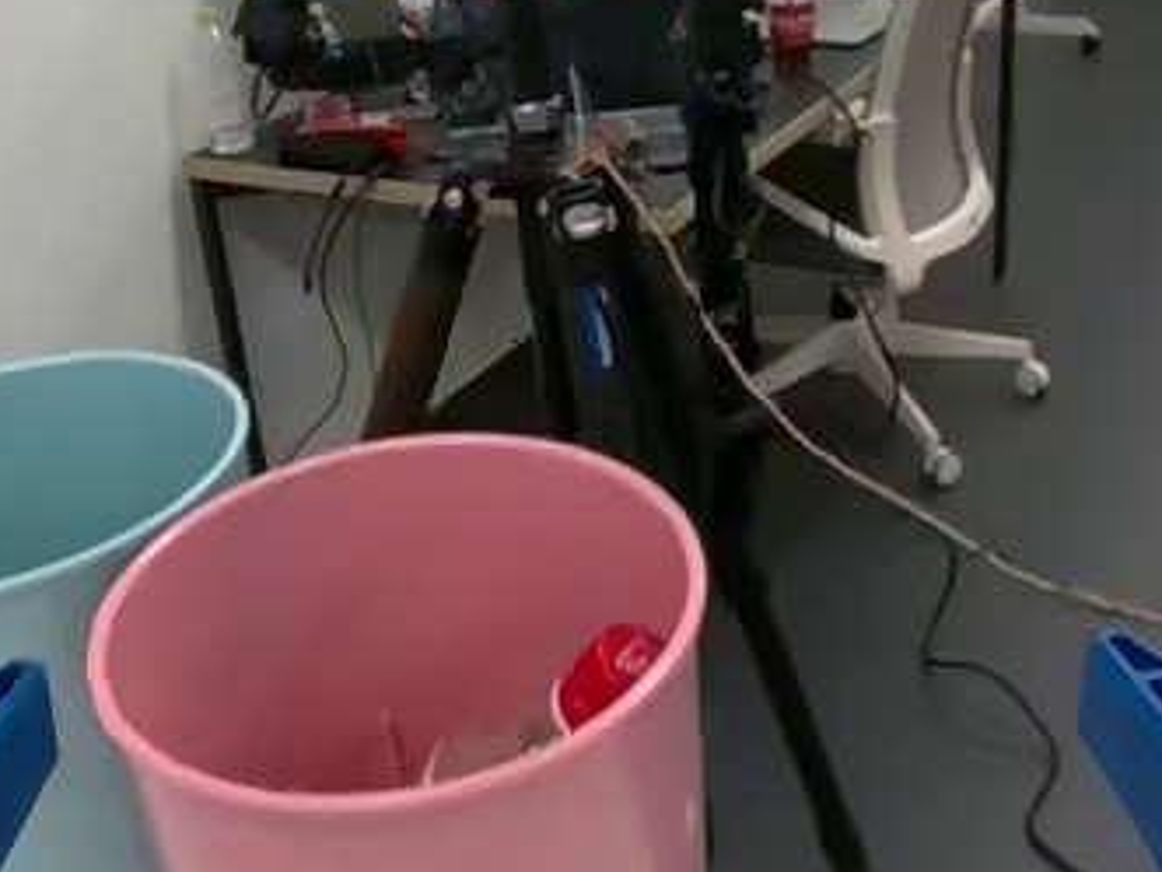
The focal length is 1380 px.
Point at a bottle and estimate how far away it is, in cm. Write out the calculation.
Location: (222, 127)
Edge pixels: (209, 7), (232, 152)
Size in pixels = sqrt((232 - 209)^2 + (152 - 7)^2) = 147 px
Real size: about 21.6 cm
Distance from the camera = focal length * real size / size in pixels = 1380 * 21.6 / 147 = 202.8 cm
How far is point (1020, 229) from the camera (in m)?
3.352
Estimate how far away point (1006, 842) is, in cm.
159.5
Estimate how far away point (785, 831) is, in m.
1.641
